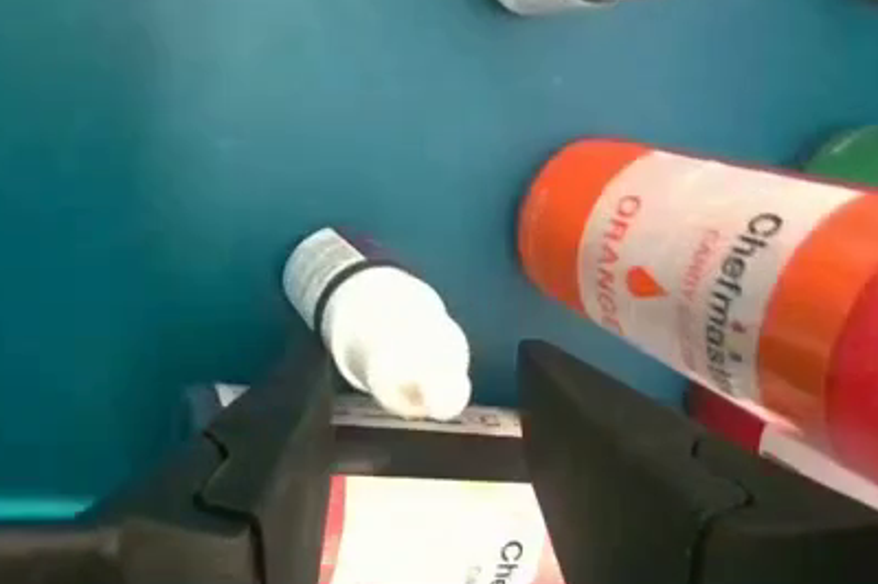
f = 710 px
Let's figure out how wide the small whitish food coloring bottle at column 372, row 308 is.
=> 1.7 cm
